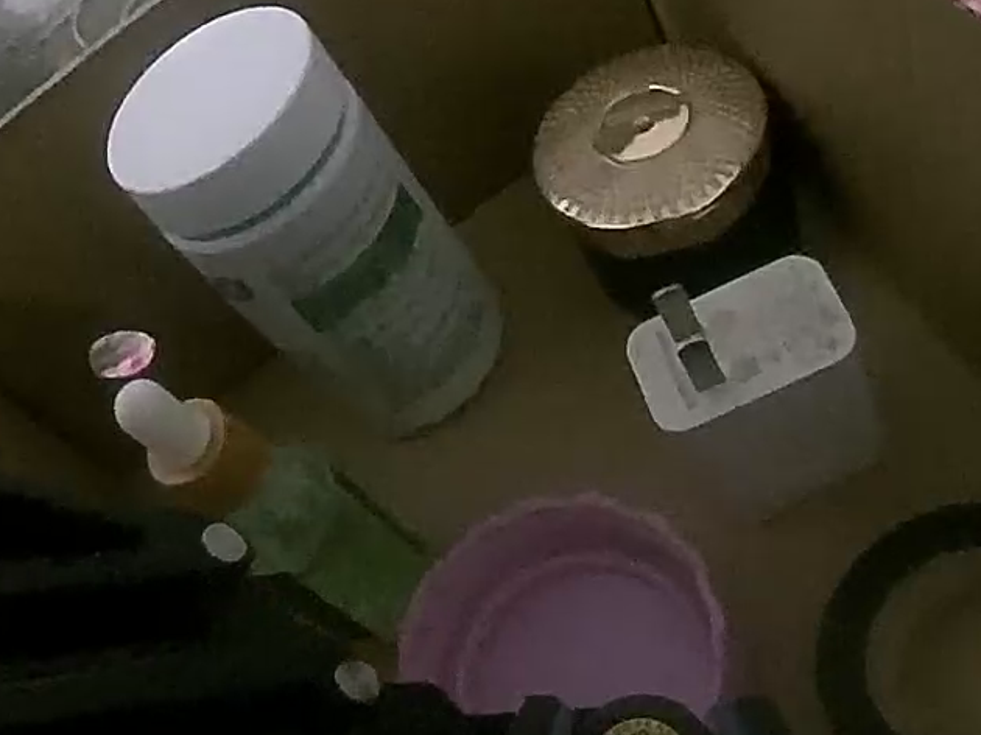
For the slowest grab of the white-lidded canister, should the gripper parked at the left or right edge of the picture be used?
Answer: right
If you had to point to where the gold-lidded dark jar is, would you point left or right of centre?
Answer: right
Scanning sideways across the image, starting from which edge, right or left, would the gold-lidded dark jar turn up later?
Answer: left
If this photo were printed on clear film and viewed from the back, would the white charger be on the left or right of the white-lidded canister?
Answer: left
